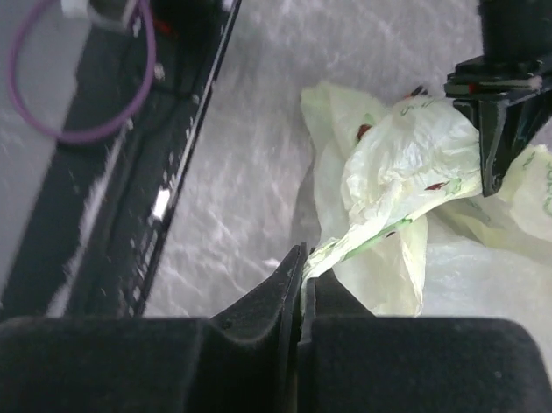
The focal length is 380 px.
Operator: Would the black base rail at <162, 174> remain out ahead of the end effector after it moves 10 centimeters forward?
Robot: Yes.
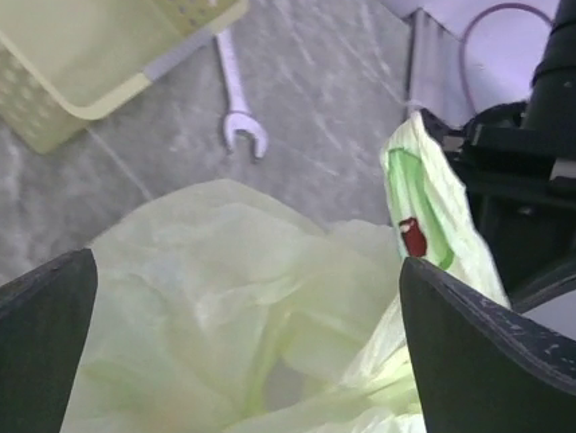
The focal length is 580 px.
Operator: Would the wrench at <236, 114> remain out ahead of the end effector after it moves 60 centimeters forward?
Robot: No.
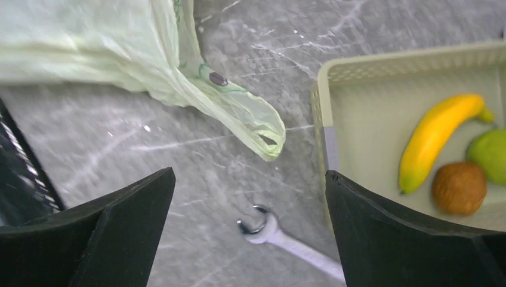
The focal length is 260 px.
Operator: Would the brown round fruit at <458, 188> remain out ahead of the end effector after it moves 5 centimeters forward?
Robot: Yes.
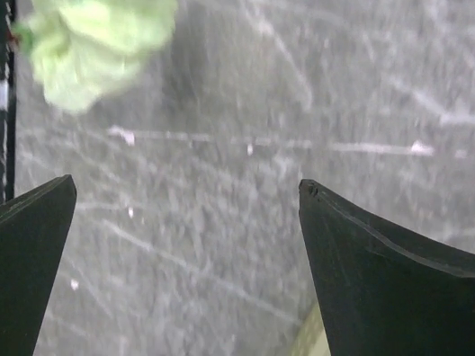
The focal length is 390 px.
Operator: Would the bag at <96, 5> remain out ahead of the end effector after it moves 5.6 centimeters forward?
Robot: Yes.
